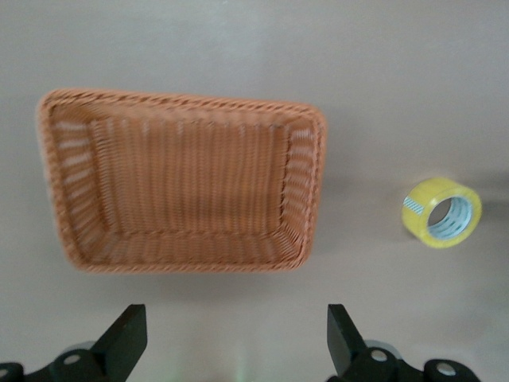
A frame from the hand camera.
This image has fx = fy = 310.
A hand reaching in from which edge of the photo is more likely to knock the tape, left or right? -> right
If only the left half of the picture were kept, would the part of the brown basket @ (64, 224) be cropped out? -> no
